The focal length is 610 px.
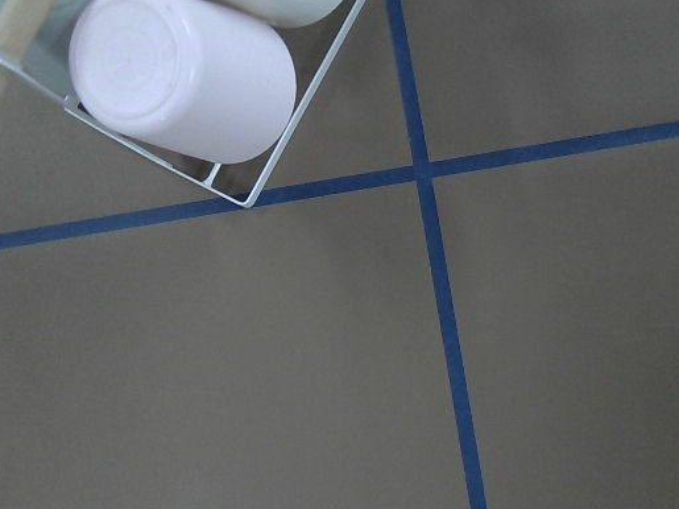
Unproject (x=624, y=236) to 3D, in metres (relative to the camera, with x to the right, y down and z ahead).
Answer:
(0.173, -0.011, 0.370)

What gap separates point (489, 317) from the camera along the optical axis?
14.79 inches

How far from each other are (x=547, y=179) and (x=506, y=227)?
1.50 inches

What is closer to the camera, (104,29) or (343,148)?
(104,29)

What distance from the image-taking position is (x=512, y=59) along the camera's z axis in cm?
37.6

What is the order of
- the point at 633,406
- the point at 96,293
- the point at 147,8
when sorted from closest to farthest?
the point at 147,8, the point at 633,406, the point at 96,293

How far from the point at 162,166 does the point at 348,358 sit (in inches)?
6.62

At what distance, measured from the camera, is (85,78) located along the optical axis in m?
0.237

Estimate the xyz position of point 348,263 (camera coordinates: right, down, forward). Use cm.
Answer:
(0.6, 0.5, 38.2)

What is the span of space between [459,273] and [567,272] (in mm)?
66

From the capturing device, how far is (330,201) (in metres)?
0.383

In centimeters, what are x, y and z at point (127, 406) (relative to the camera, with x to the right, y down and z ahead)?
(-13.5, 9.7, 39.0)

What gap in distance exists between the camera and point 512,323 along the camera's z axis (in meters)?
0.375

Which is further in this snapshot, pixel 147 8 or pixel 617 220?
pixel 617 220

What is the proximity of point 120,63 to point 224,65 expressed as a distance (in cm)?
3.9

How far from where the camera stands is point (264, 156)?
0.386m

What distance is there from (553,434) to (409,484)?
3.68 inches

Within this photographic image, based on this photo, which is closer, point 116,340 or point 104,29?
point 104,29

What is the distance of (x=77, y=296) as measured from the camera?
1.291 feet

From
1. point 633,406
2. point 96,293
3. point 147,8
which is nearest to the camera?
point 147,8

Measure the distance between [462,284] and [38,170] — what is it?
10.96 inches

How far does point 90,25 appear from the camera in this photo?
9.23 inches

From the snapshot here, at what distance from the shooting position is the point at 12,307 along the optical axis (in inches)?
15.61
